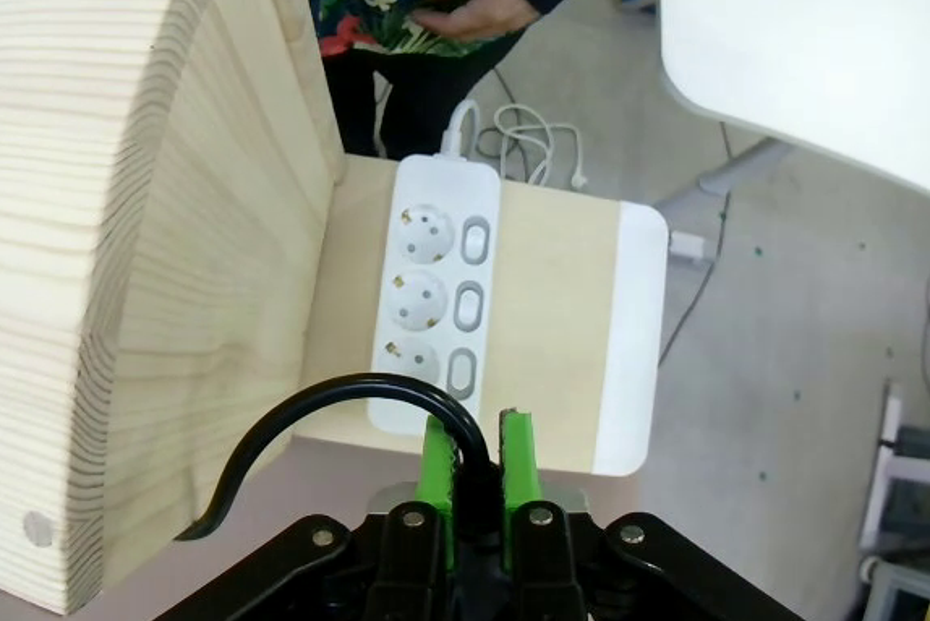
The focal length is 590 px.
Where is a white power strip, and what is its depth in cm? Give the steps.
Location: (443, 227)
Endpoints: (383, 279), (490, 289)
Span in pixels = √((490 - 383)² + (289 - 279)²) = 107 px
Real span ≈ 6.7 cm
Distance = focal length · real span / span in pixels = 590 · 6.7 / 107 = 36.9 cm
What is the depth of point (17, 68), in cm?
10.2
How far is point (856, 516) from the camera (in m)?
1.382
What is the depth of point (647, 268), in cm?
42.0
